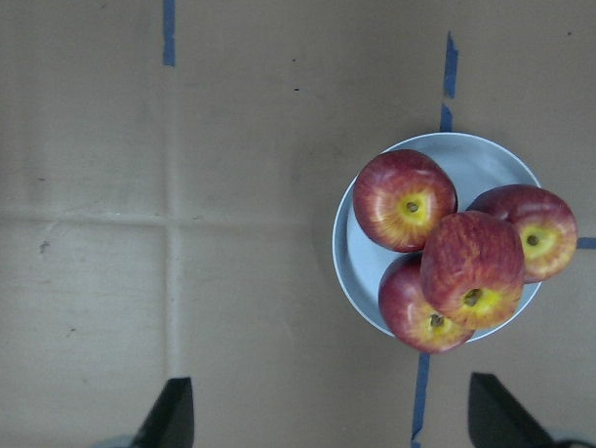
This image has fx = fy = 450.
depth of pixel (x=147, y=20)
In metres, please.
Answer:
0.37 m
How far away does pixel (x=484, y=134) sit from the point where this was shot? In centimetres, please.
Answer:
38 cm
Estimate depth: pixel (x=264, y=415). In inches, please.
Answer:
17 in
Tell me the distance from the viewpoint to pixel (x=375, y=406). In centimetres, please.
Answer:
42 cm
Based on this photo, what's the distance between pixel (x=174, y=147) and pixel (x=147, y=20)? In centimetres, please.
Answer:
11 cm
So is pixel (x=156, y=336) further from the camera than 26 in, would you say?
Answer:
no
